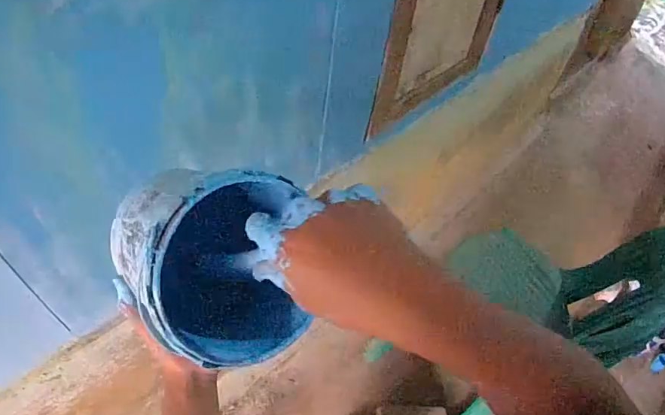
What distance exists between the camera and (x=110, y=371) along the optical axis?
805 millimetres

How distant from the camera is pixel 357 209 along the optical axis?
295mm

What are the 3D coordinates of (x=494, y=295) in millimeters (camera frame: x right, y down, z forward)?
(412, 214, 1101)

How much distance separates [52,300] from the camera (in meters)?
0.570

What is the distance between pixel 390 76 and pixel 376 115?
0.295 feet

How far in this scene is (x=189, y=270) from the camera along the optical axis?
0.352m

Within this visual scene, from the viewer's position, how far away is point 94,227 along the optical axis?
529mm

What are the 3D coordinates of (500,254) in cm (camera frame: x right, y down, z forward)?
(44.5, 12.0, 116.2)

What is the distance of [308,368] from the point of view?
149.1cm

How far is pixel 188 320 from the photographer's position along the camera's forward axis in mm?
359

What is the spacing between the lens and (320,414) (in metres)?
1.380

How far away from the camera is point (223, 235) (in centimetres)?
35.6

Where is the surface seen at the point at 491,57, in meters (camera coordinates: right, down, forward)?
(0.445, -0.412, 1.177)

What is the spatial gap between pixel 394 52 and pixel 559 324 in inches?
30.28
